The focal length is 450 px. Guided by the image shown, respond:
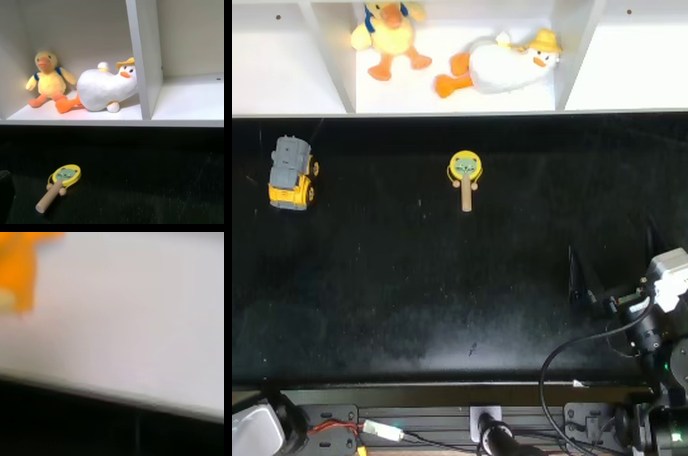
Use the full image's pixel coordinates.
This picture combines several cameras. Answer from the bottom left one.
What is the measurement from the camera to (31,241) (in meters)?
0.270

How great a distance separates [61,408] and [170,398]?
0.393 ft

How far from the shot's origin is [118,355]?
0.306 meters

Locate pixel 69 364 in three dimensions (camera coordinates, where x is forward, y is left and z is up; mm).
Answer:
(299, 29, -14)

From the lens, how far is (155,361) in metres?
0.307

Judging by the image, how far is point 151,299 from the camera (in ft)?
1.078

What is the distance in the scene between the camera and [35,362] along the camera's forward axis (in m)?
0.297

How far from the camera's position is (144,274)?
1.105 ft

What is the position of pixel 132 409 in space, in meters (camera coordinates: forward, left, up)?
(0.389, -0.016, -0.057)

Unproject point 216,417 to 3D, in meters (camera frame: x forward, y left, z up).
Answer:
(0.299, -0.067, -0.049)

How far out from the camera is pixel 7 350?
0.298 meters

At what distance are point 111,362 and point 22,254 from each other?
3.58 inches

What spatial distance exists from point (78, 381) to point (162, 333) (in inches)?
2.72

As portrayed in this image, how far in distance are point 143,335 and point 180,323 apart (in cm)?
2.8

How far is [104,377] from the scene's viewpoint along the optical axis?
29.7 cm

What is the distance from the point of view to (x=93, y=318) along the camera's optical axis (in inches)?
12.47
